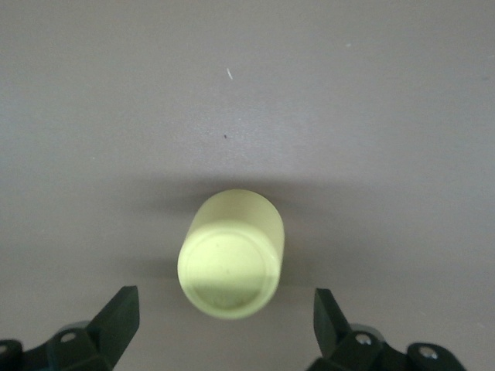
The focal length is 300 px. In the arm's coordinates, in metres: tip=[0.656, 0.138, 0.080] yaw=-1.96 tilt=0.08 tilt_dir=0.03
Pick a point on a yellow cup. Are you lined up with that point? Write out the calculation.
Yellow cup: pixel (229, 266)
Where the gripper would land: (229, 295)
Gap right in the image ≈ 0.000 m
Gap up in the image ≈ 0.017 m
Image right, in the arm's axes = (cos(yaw), sin(yaw)) = (cos(-1.96), sin(-1.96)) = (-0.379, -0.925)
Image up, in the arm's axes = (-sin(yaw), cos(yaw)) = (0.925, -0.379)
Move = gap right × image right + gap up × image up = 0.000 × (-0.379, -0.925) + 0.017 × (0.925, -0.379) = (0.016, -0.006) m
Goal = tip + move = (0.656, 0.138) + (0.016, -0.006) = (0.672, 0.132) m
Distance to move = √(0.016² + (-0.006)²) = 0.017 m
Lined up (within 0.02 m)? 0.017 < 0.02, so yes
